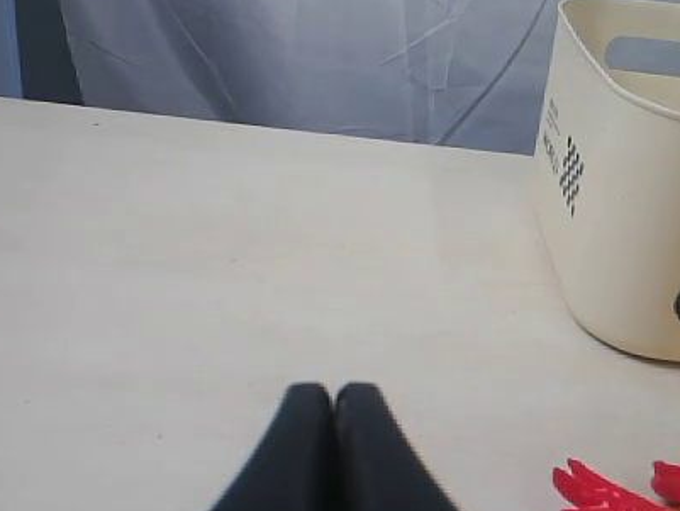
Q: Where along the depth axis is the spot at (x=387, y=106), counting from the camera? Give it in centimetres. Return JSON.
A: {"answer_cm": 84.1}
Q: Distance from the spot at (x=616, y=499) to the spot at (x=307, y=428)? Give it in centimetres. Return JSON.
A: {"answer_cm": 29.1}
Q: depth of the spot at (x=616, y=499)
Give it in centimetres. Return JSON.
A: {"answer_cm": 35.4}
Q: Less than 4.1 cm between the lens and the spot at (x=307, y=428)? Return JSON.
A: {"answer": false}
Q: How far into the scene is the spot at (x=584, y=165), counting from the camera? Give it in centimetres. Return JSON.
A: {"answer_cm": 44.1}
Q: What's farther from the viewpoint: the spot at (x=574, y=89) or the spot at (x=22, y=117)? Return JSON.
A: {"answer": "spot at (x=22, y=117)"}
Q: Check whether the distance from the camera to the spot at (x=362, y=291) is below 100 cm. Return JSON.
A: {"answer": true}
